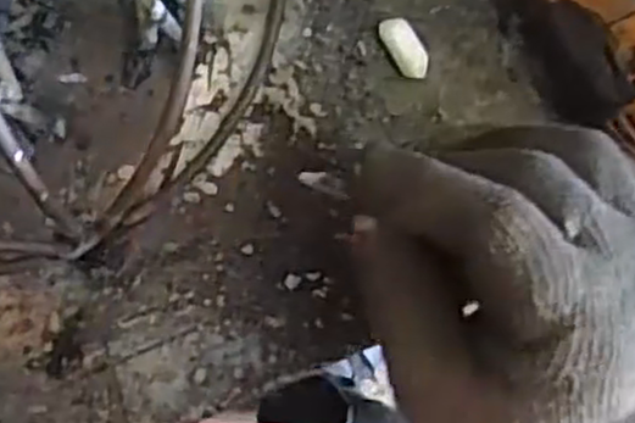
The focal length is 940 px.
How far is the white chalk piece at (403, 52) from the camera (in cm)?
35.5
